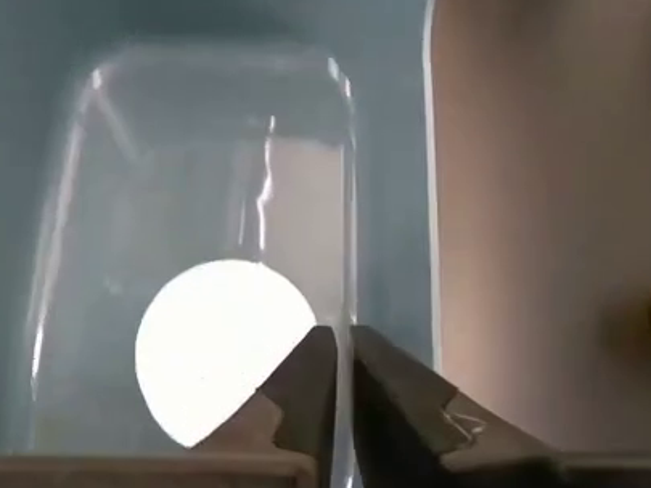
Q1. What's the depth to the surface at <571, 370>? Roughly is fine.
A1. 24 centimeters

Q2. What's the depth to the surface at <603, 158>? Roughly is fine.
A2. 27 centimeters

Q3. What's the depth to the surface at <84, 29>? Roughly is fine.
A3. 24 centimeters

